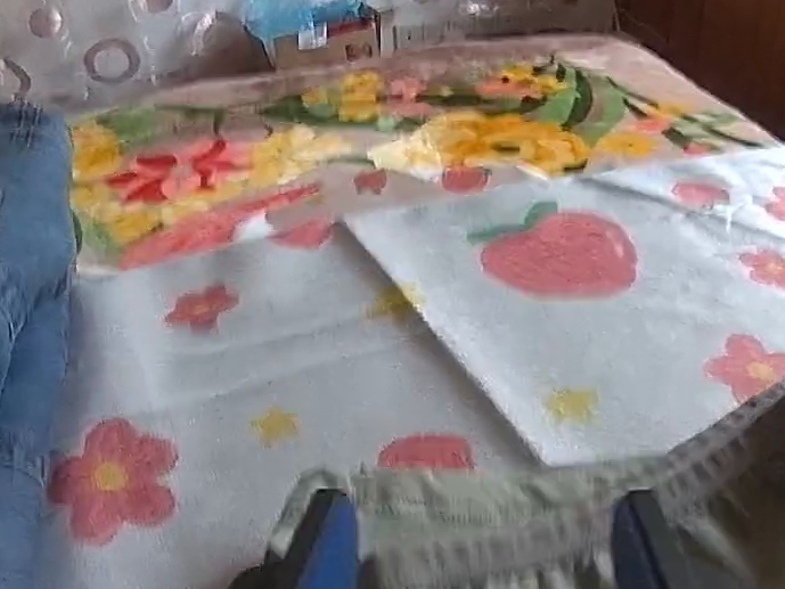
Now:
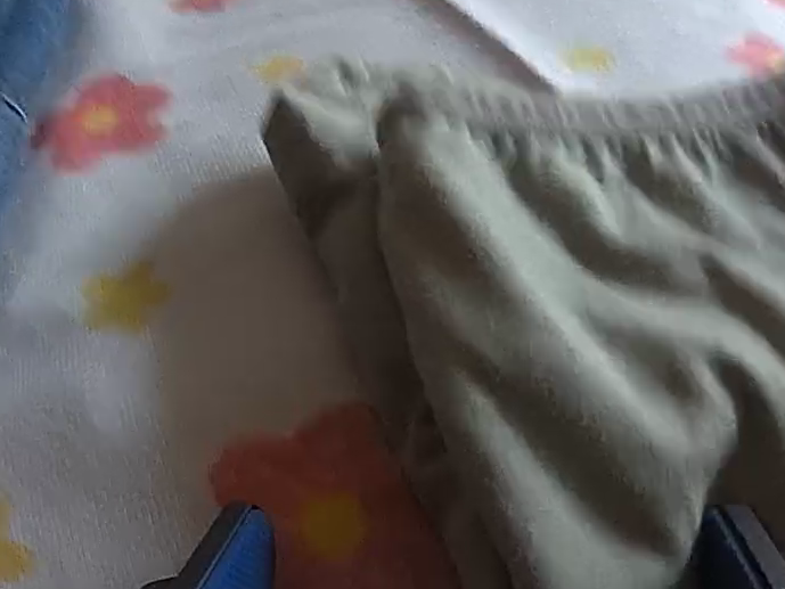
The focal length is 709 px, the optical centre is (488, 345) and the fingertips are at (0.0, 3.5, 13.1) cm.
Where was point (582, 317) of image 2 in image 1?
out of view
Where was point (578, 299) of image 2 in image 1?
out of view
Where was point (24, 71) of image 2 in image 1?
[34, 427]
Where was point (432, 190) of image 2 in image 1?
out of view
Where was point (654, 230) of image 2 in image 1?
out of view
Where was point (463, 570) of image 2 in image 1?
out of view
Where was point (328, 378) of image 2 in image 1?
out of view
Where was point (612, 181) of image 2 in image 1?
out of view
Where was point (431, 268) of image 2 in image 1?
out of view
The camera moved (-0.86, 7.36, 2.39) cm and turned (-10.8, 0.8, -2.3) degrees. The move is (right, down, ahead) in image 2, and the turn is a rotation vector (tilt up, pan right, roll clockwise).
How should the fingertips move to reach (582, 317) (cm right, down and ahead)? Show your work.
Same point in image 1: out of view, so can't triangulate
Depth by eye ≈ 12.3 cm
Right of the camera = (x - centre x) * depth / focal length = (582 - 488) * 12.3 / 709 = 1.6 cm
Down from the camera = (y - centre y) * depth / focal length = (317 - 345) * 12.3 / 709 = -0.5 cm
Offset = (right, down, depth) - fingertips = (1.6, -0.5, 12.3) - (0.0, 3.5, 13.1) = (1.6, -4.0, -0.8) cm
Between the fingers? no
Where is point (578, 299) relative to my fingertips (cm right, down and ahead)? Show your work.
Same point in image 1: out of view, so can't triangulate
Depth by eye ≈ 12.6 cm
Right of the camera = (x - centre x) * depth / focal length = (578 - 488) * 12.6 / 709 = 1.6 cm
Down from the camera = (y - centre y) * depth / focal length = (299 - 345) * 12.6 / 709 = -0.8 cm
Offset = (right, down, depth) - fingertips = (1.6, -0.8, 12.6) - (0.0, 3.5, 13.1) = (1.6, -4.3, -0.5) cm
Between the fingers? no
